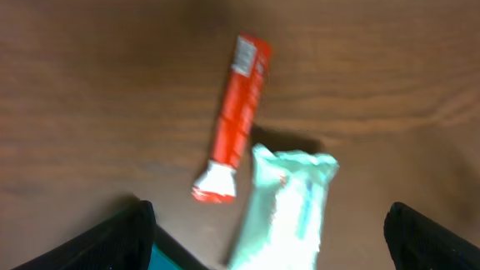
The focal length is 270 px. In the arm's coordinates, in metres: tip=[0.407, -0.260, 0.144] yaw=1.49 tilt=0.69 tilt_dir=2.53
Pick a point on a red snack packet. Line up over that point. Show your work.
Red snack packet: pixel (213, 187)
Spot straight below the gripper: (202, 180)
Error right in the image ≈ 0.010 m
Error up in the image ≈ -0.006 m
Image right, in the arm's axes = (cos(yaw), sin(yaw)) = (cos(1.49), sin(1.49)) = (0.081, 0.997)
Image up, in the arm's axes = (-sin(yaw), cos(yaw)) = (-0.997, 0.081)
Move = error right * image right + error up * image up = 0.010 * (0.081, 0.997) + (-0.006) * (-0.997, 0.081) = (0.007, 0.009) m
Target = tip + move = (0.407, -0.260) + (0.007, 0.009) = (0.414, -0.251) m
Length of the move = sqrt(0.007^2 + 0.009^2) = 0.011 m
Lined up already (within 0.02 m)? 0.011 < 0.02, so yes
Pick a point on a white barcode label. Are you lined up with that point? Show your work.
White barcode label: pixel (245, 50)
Spot straight below the gripper: (202, 180)
Error right in the image ≈ 0.034 m
Error up in the image ≈ 0.115 m
Image right, in the arm's axes = (cos(yaw), sin(yaw)) = (cos(1.49), sin(1.49)) = (0.081, 0.997)
Image up, in the arm's axes = (-sin(yaw), cos(yaw)) = (-0.997, 0.081)
Move = error right * image right + error up * image up = 0.034 * (0.081, 0.997) + 0.115 * (-0.997, 0.081) = (-0.112, 0.043) m
Target = tip + move = (0.407, -0.260) + (-0.112, 0.043) = (0.295, -0.217) m
Length of the move = sqrt((-0.112)^2 + 0.043^2) = 0.120 m
Lined up (within 0.02 m)? 0.120 >= 0.02, so no
